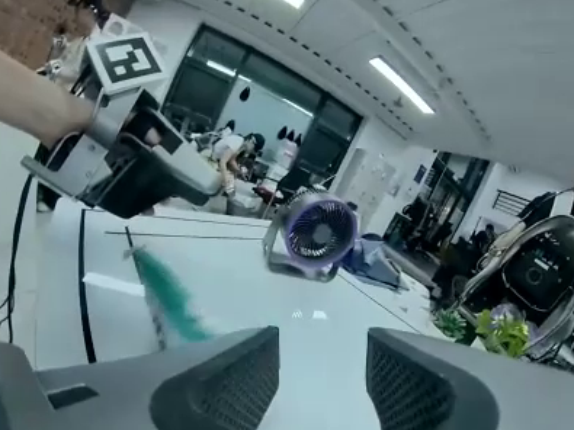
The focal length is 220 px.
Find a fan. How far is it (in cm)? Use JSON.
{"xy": [316, 224], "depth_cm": 41.1}
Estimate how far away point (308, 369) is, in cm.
24.1
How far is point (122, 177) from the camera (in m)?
0.164
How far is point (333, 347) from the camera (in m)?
0.296
